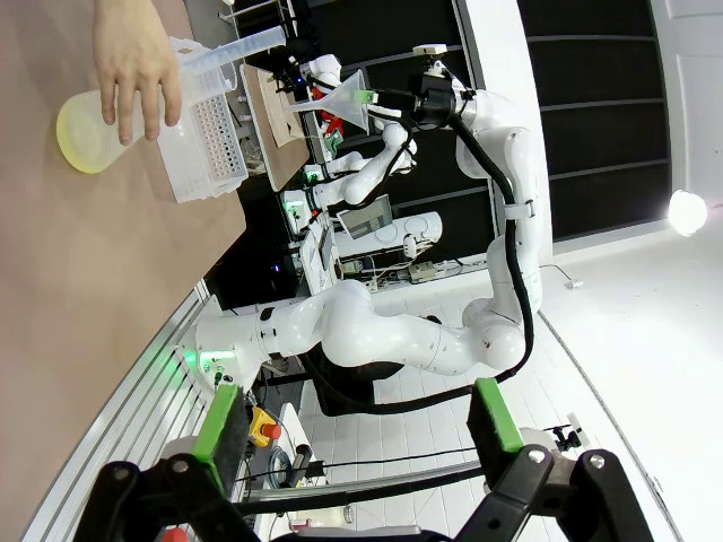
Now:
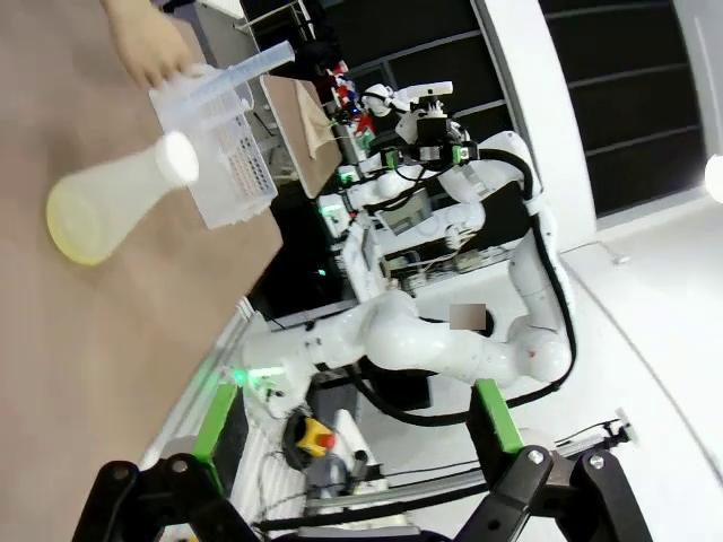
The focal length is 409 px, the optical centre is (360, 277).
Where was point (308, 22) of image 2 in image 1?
[293, 19]
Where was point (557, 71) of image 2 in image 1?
[532, 93]
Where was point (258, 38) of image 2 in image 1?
[240, 31]
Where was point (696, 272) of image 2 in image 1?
[649, 302]
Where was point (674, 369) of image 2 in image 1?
[621, 393]
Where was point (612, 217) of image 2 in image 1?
[571, 242]
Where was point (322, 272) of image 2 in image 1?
[277, 269]
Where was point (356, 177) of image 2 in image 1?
[321, 177]
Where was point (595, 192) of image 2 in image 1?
[555, 216]
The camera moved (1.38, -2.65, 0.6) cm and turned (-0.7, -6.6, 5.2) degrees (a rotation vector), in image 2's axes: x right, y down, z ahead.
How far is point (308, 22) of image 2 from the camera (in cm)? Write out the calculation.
Match in image 1: (293, 19)
Lens distortion: too large to triangulate
Depth: about 364.4 cm
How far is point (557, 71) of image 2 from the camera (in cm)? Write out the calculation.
Match in image 1: (532, 93)
Lens distortion: too large to triangulate
Depth: about 370.2 cm
